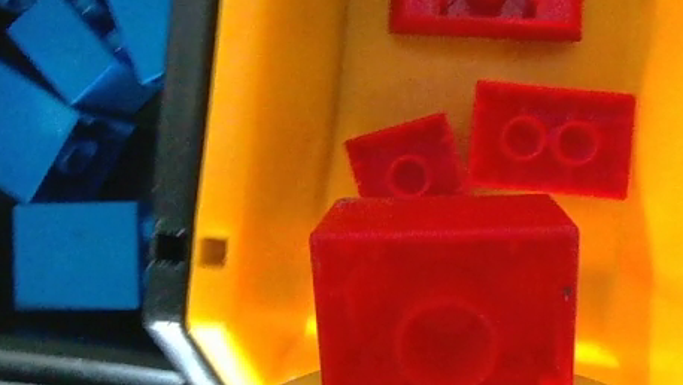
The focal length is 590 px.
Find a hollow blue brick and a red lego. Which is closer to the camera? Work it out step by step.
Hollow blue brick: at (76, 252), depth: about 17.3 cm
Red lego: at (445, 291), depth: about 6.6 cm
Compare the depths: 6.6 < 17.3
Closer to the camera: red lego
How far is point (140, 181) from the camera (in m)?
0.205
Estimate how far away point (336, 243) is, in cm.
6.5
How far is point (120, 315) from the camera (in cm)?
17.5
